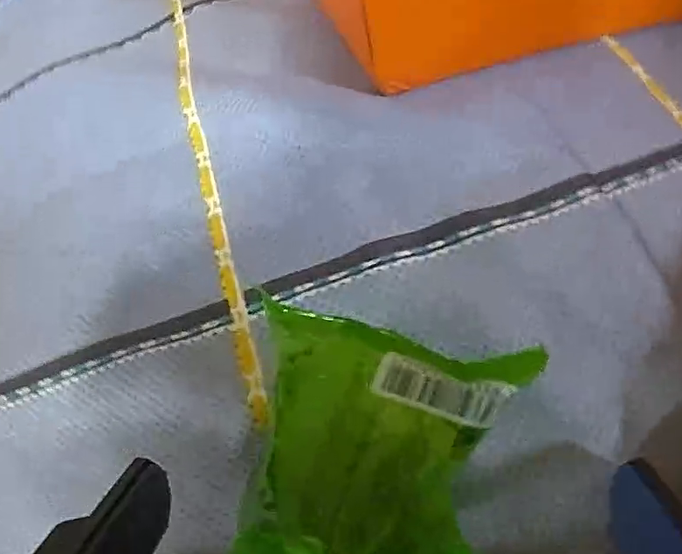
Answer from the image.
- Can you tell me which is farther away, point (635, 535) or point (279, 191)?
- Point (279, 191)
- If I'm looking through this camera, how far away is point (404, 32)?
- 151 mm
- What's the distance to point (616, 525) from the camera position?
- 92 mm
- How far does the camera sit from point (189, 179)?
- 169 mm
